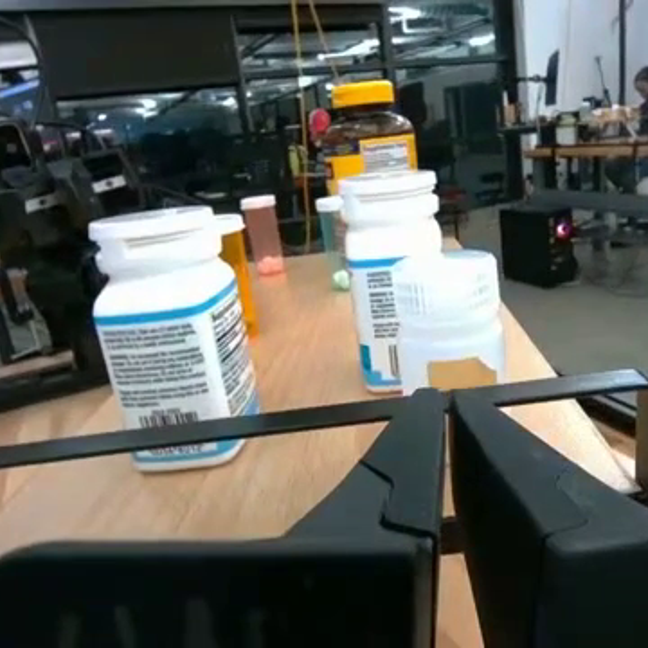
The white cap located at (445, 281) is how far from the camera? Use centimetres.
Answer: 19.0 cm or so.
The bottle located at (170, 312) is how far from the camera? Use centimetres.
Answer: 20.6 cm or so.
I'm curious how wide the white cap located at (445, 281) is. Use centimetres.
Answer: Roughly 2.5 cm.
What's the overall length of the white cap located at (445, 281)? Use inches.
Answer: Roughly 1.4 in at its longest.
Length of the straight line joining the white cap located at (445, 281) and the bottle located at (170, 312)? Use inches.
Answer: ~3.8 in
